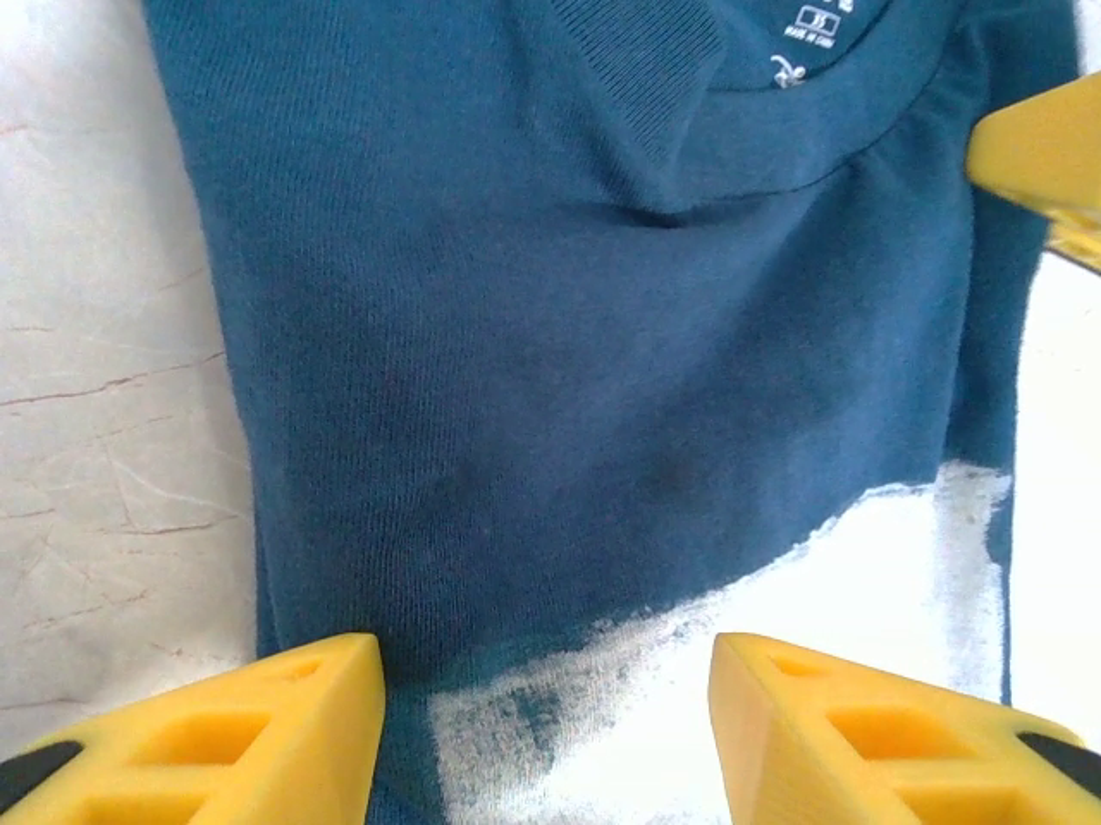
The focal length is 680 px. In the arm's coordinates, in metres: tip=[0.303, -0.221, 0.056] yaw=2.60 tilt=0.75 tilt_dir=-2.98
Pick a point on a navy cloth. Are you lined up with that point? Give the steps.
Navy cloth: pixel (568, 344)
Spot straight below the gripper: (446, 618)
Gap right in the picture ≈ 0.022 m
Gap up in the picture ≈ 0.048 m
Picture right, in the arm's axes = (cos(yaw), sin(yaw)) = (cos(2.60), sin(2.60)) = (-0.857, 0.516)
Picture up, in the arm's axes = (-sin(yaw), cos(yaw)) = (-0.516, -0.857)
Move = gap right × picture right + gap up × picture up = 0.022 × (-0.857, 0.516) + 0.048 × (-0.516, -0.857) = (-0.044, -0.030) m
New position = tip + move = (0.303, -0.221) + (-0.044, -0.030) = (0.259, -0.251) m
Length of the move = √((-0.044)² + (-0.030)²) = 0.053 m
Lined up (within 0.02 m)? 0.053 ≥ 0.02, so no
